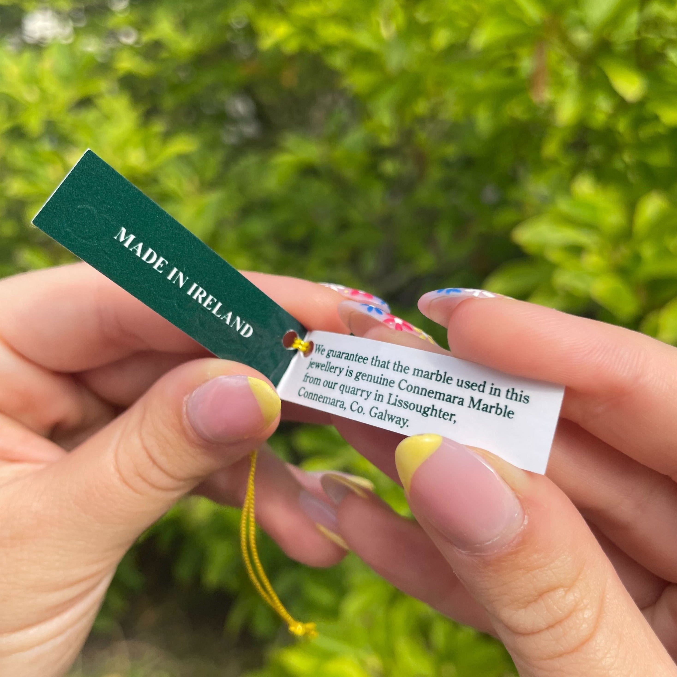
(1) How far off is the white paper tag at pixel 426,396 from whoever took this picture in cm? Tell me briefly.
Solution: The white paper tag at pixel 426,396 sits about 6.8 centimetres away.
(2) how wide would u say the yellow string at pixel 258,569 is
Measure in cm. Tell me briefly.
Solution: My estimate is 0.2 centimetres.
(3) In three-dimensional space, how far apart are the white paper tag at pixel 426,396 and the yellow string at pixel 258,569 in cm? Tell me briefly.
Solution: They're about 3.9 centimetres apart.
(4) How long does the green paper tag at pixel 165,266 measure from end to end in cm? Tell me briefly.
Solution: close to 3.3 centimetres
